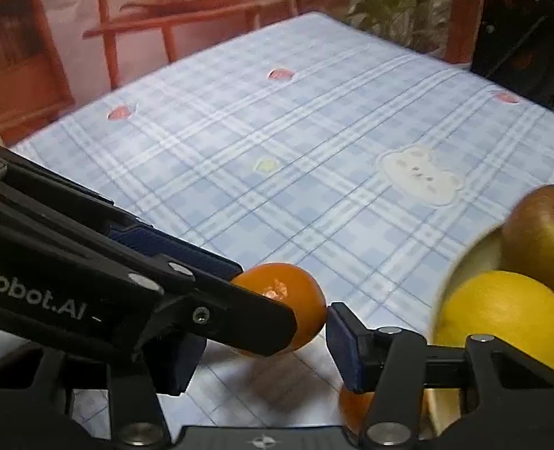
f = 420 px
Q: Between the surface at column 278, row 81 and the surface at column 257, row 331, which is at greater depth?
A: The surface at column 278, row 81
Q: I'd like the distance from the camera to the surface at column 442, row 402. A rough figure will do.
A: 14 cm
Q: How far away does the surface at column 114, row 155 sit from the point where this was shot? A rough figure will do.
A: 31 cm
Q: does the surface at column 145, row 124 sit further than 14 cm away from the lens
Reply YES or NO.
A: YES
